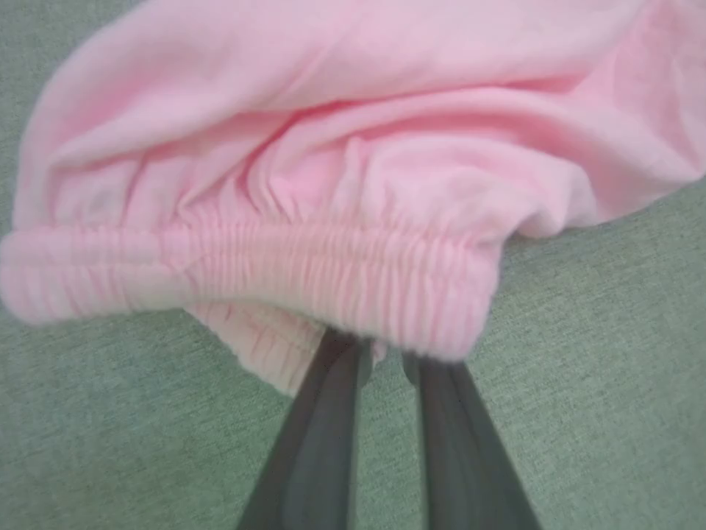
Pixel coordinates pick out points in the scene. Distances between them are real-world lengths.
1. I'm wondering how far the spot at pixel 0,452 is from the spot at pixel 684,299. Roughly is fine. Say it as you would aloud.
Twenty-five centimetres
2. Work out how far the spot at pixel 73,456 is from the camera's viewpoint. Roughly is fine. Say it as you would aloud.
Twelve centimetres
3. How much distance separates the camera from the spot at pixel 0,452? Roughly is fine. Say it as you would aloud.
Twelve centimetres
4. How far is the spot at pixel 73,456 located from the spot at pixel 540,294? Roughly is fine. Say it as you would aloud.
Seventeen centimetres
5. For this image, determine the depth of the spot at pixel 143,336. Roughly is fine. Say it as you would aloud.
Twelve centimetres
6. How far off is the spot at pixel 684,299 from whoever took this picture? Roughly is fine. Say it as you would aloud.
Fourteen centimetres
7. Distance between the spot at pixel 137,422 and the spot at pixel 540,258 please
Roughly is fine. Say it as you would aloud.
Fifteen centimetres
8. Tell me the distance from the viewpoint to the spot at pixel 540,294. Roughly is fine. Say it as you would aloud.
Thirteen centimetres
